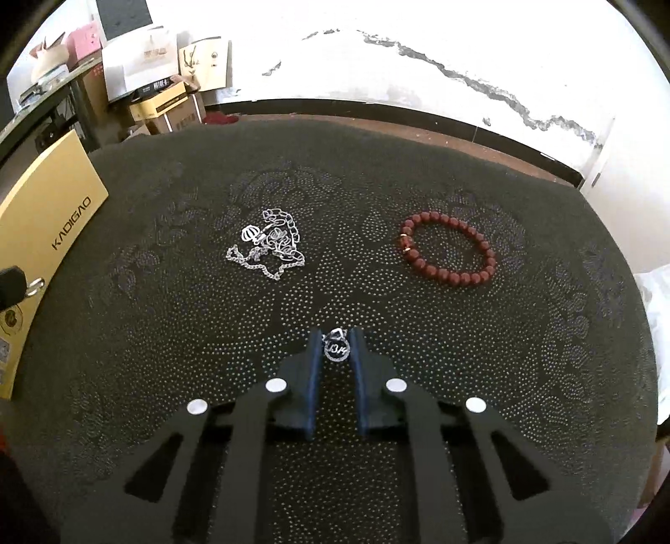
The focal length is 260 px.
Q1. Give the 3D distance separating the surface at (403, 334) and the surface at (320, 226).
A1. approximately 9.2 cm

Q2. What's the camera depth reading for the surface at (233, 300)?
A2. approximately 14.4 cm

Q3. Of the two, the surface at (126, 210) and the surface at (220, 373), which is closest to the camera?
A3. the surface at (220, 373)

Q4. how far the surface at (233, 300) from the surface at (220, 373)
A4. approximately 4.4 cm

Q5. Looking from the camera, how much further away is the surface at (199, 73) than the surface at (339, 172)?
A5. approximately 75.6 cm

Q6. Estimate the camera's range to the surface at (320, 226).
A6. approximately 17.6 cm

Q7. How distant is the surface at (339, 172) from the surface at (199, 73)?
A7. approximately 151.7 cm

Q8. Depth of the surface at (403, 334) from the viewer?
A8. approximately 13.2 cm

